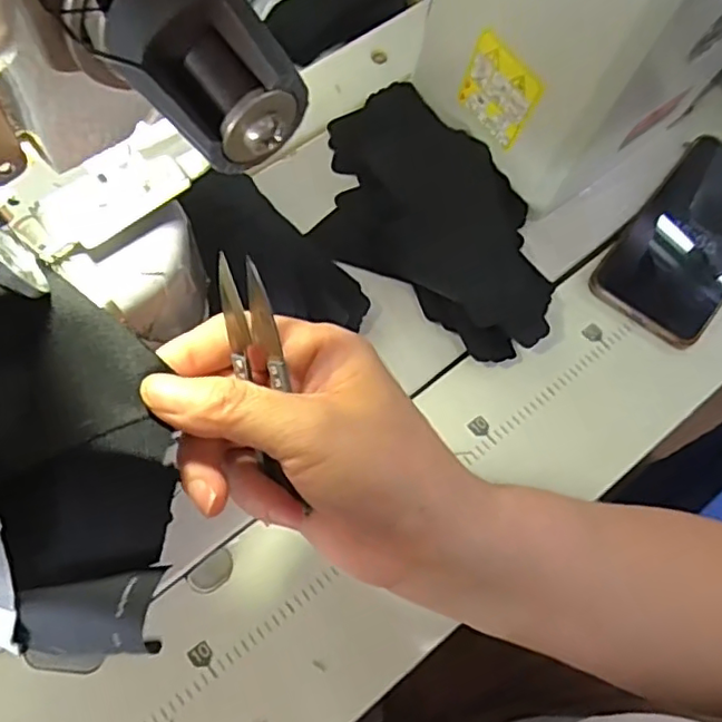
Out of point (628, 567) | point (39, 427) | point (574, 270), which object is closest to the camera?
point (39, 427)

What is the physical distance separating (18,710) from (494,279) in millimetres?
350

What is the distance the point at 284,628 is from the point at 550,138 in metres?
0.310

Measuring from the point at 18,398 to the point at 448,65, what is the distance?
322 mm

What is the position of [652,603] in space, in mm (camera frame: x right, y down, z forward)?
(120, 100, 276)

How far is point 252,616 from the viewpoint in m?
0.359

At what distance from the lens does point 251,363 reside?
234mm

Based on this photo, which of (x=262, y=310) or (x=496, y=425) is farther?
(x=496, y=425)

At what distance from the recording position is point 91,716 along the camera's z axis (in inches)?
13.24

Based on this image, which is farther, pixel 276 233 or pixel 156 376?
pixel 276 233

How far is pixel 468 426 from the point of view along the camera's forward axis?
403mm

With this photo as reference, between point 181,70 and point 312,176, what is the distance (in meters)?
0.356

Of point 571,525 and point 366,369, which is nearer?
point 366,369

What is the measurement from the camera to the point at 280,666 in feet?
1.148

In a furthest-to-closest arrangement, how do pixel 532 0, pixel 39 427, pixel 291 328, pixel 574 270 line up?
pixel 574 270, pixel 532 0, pixel 291 328, pixel 39 427

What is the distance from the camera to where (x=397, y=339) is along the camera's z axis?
41.6cm

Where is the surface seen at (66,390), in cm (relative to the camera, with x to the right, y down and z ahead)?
(-9.4, 0.9, 21.4)

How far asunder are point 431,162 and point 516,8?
0.108 metres

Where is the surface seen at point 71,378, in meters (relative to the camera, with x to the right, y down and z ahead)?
(-0.093, 0.006, 0.215)

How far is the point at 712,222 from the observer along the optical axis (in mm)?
540

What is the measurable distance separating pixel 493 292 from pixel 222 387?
0.778 ft

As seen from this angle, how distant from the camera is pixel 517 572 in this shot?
234mm

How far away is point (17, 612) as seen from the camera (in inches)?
9.03
